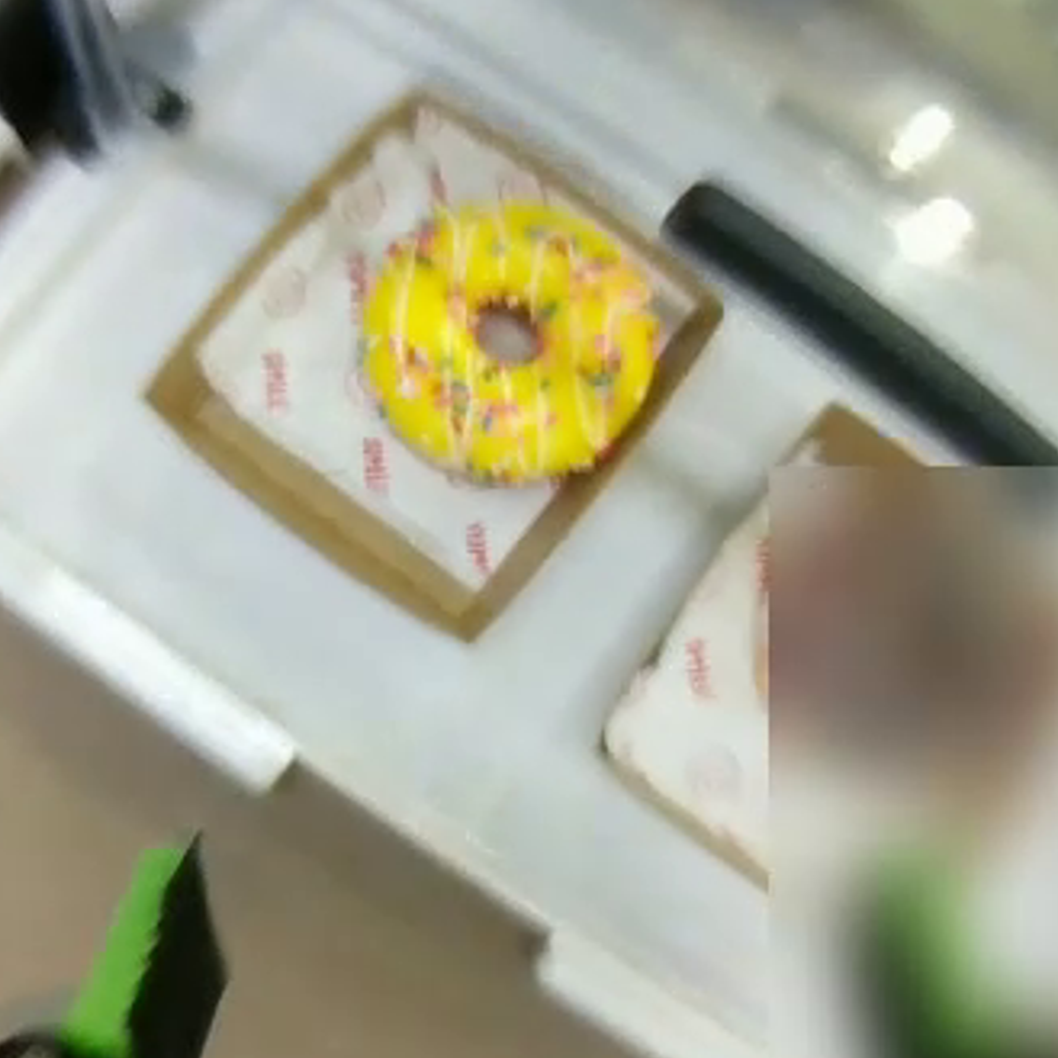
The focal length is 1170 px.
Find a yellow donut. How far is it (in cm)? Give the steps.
Location: (490, 419)
Edges: (364, 344), (654, 344)
Span in pixels = 654 - 364 = 290 px
Real span ≈ 9.2 cm
Depth = focal length × real span / span in pixels = 1170 × 9.2 / 290 = 37.1 cm
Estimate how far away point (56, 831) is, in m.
0.359
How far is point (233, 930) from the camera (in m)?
0.362
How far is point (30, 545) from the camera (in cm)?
34.8
